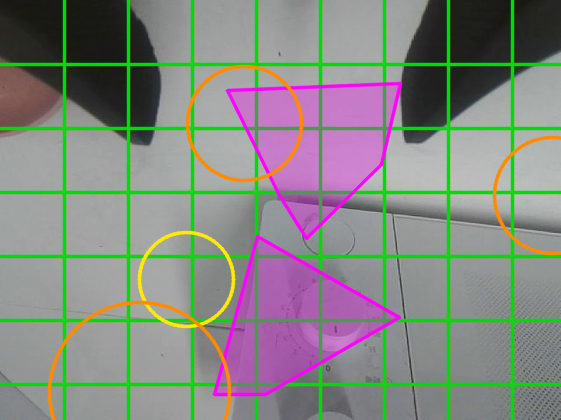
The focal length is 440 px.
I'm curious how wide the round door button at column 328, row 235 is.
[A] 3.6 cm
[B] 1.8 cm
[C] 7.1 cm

A

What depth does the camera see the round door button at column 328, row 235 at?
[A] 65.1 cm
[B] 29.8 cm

B

